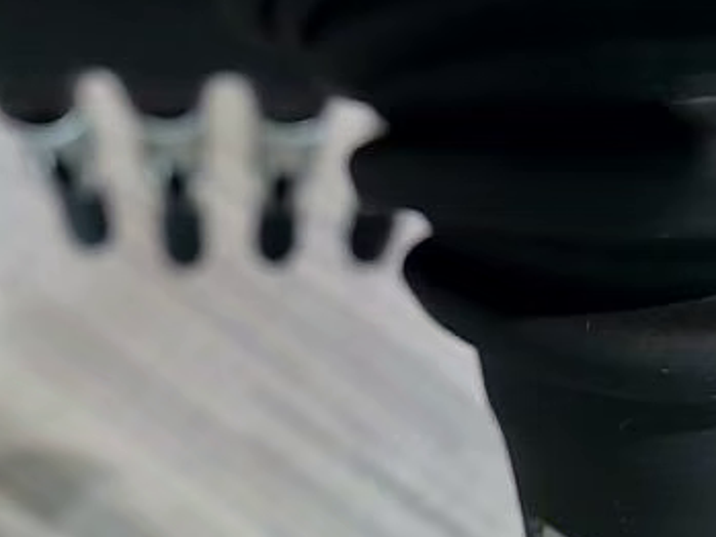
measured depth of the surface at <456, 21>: 2.7 inches
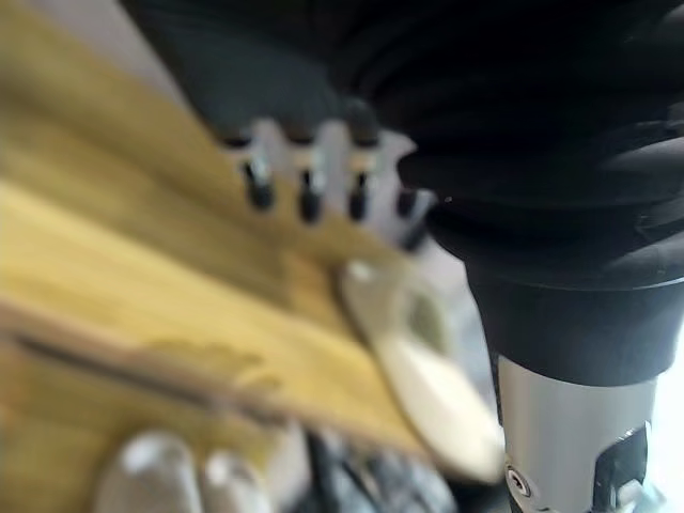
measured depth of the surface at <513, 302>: 3.5 inches
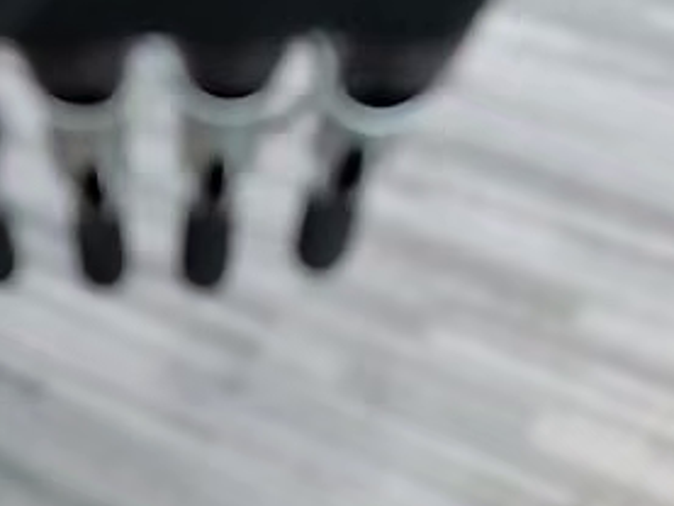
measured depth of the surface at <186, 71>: 5.4 inches
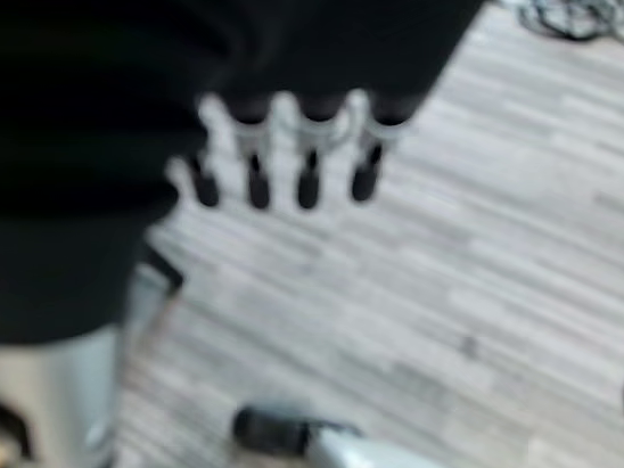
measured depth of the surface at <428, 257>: 26.3 inches
